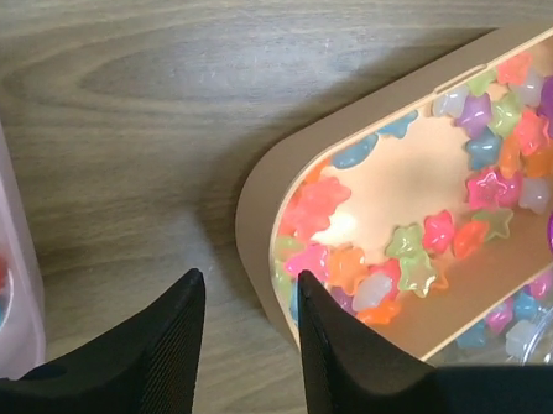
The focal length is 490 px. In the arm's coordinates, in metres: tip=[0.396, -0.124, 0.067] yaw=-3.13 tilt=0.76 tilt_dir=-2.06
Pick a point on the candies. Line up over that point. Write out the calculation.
Candies: at (481, 190)
Going straight down, the gripper lands at: (201, 241)
Error right in the picture ~ 0.140 m
Error up in the picture ~ 0.012 m
Picture right, in the arm's axes = (cos(yaw), sin(yaw)) = (cos(-3.13), sin(-3.13)) = (-1.000, -0.012)
Picture up, in the arm's axes = (-sin(yaw), cos(yaw)) = (0.012, -1.000)
Move = error right * picture right + error up * picture up = 0.140 * (-1.000, -0.012) + 0.012 * (0.012, -1.000) = (-0.140, -0.014) m
Goal = tip + move = (0.396, -0.124) + (-0.140, -0.014) = (0.256, -0.138) m
Length of the move = sqrt((-0.140)**2 + (-0.014)**2) = 0.141 m
Lined up already (within 0.02 m)? 0.141 >= 0.02, so no
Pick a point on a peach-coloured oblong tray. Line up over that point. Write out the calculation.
Peach-coloured oblong tray: at (256, 195)
Going straight down, the gripper lands at: (201, 241)
Error right in the picture ~ 0.012 m
Error up in the picture ~ 0.022 m
Picture right, in the arm's axes = (cos(yaw), sin(yaw)) = (cos(-3.13), sin(-3.13)) = (-1.000, -0.012)
Picture up, in the arm's axes = (-sin(yaw), cos(yaw)) = (0.012, -1.000)
Move = error right * picture right + error up * picture up = 0.012 * (-1.000, -0.012) + 0.022 * (0.012, -1.000) = (-0.012, -0.022) m
Goal = tip + move = (0.396, -0.124) + (-0.012, -0.022) = (0.384, -0.146) m
Length of the move = sqrt((-0.012)**2 + (-0.022)**2) = 0.025 m
Lined up already (within 0.02 m)? 0.025 >= 0.02, so no
